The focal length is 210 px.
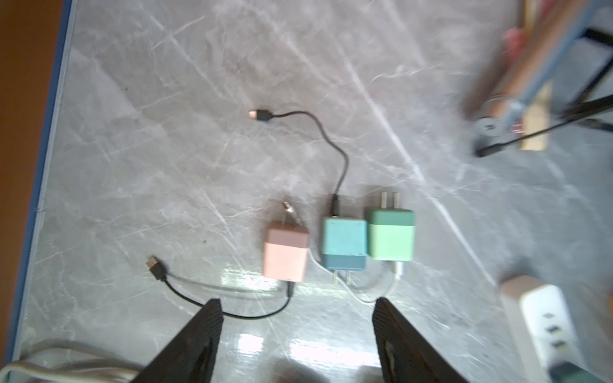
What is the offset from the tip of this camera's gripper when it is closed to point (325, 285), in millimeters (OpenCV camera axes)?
(27, 46, 131)

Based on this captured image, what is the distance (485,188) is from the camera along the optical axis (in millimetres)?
234

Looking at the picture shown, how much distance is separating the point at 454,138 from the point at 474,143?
0.073ft

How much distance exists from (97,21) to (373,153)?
12.83 inches

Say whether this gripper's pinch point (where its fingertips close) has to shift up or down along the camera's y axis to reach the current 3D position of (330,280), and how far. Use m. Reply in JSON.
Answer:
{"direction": "down", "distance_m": 0.040}

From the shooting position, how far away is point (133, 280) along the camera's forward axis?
221 millimetres

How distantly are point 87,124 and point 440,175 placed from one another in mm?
380

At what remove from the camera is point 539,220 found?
0.235m

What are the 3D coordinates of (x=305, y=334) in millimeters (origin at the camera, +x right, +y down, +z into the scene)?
(6, 143, 224)

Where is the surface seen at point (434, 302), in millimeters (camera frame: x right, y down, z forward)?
(144, 114, 229)

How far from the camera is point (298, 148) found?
0.755ft

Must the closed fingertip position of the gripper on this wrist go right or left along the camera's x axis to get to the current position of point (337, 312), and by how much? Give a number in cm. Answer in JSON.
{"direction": "right", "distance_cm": 3.9}

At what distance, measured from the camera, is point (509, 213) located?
0.234 meters

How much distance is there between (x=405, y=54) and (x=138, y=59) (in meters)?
0.291

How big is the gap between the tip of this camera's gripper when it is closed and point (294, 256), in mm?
104

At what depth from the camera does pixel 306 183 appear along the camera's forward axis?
0.229 meters

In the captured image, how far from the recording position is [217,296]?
0.223 meters

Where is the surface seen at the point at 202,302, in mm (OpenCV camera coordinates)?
(-100, 111, 223)

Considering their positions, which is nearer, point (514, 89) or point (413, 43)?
point (514, 89)

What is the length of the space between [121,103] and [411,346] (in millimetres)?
306

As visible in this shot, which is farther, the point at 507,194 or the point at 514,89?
the point at 507,194

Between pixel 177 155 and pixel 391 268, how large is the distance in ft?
0.830

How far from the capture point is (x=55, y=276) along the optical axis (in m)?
0.220

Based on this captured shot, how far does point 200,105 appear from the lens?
22.9 cm
